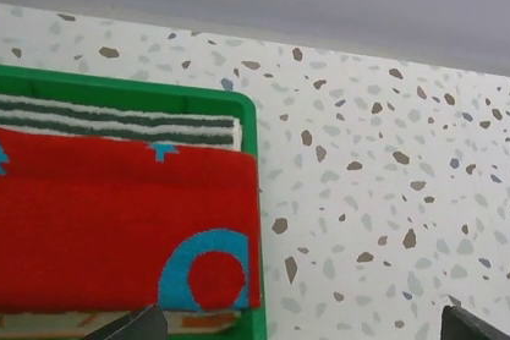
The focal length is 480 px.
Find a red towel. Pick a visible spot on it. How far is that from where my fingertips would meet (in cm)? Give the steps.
Where the fingertips would meet: pixel (300, 315), depth ~ 14.8 cm
Red towel: pixel (45, 223), depth ~ 32.7 cm
Ahead = object depth - fingertip depth = 32.7 - 14.8 = 17.9 cm
Right of the fingertips ~ -18.7 cm
Down from the fingertips ~ -3.3 cm
Straight-line distance = sqrt(ahead**2 + right**2 + down**2) = sqrt(17.9**2 + (-18.7)**2 + (-3.3)**2) = 26.1 cm
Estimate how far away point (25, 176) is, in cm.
33.2
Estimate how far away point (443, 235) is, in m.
0.52
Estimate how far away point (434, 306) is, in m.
0.48
